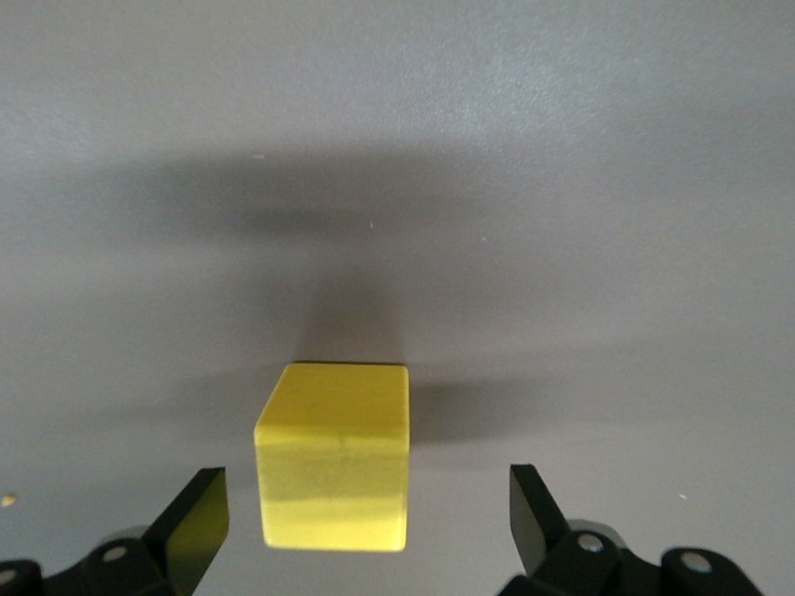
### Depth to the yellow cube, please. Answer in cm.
14.5cm

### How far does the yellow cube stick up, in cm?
4.9cm

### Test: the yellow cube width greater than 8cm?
no

